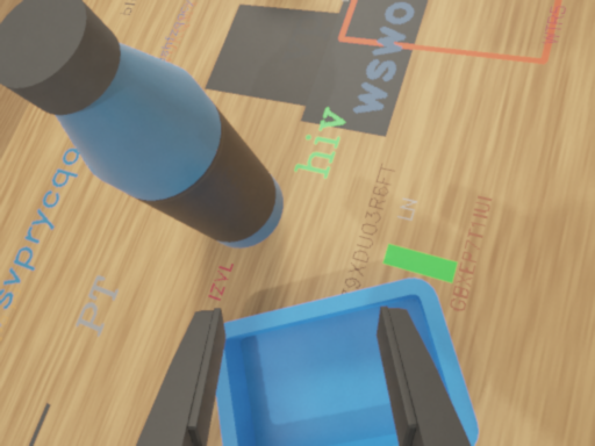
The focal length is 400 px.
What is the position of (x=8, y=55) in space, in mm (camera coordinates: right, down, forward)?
(-74, -43, 103)

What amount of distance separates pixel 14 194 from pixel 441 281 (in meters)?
0.29

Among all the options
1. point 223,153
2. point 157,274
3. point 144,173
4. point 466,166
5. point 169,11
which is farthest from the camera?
point 169,11

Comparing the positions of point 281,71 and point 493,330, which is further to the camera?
point 281,71

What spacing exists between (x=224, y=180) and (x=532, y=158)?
153 mm

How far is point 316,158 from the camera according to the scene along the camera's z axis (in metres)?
0.23

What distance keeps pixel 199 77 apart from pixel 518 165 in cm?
20.1

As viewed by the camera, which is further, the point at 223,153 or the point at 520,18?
the point at 520,18

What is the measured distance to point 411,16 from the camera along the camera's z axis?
0.792ft

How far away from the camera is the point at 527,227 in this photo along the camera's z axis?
0.637 ft

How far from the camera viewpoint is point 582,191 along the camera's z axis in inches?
7.57

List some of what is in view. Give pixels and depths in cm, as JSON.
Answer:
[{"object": "bottle", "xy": [138, 122], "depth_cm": 12.1}, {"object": "tray", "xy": [328, 371], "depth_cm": 19.6}]

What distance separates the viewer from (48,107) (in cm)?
10.7

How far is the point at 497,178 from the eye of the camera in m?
0.20

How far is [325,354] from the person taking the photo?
0.650 ft

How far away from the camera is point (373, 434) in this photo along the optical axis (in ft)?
0.60

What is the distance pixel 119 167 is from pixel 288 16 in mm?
186

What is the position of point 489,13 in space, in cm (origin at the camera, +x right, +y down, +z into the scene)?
(11.0, -11.9, 22.9)
